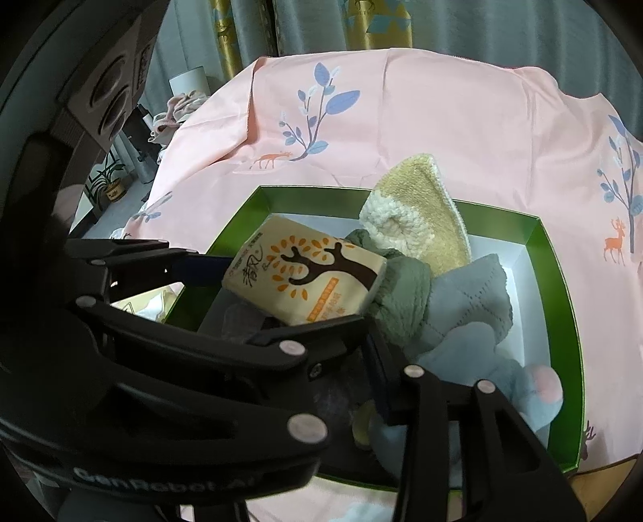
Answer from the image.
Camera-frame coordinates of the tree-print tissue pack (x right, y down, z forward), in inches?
(-0.4, 0.2, 4.7)
